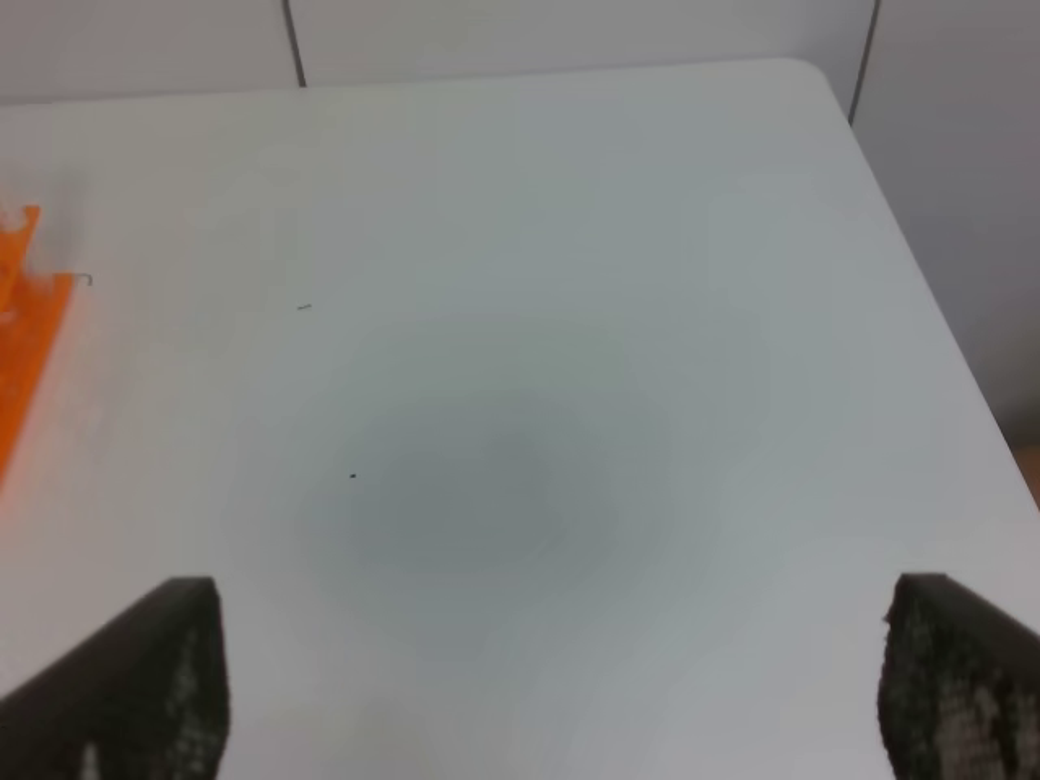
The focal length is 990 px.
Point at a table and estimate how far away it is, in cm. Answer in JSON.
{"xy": [805, 83], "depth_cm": 68.4}
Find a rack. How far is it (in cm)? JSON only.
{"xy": [25, 359], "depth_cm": 49.8}
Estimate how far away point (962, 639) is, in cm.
9.6
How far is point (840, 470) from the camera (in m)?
0.453
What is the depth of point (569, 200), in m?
0.600
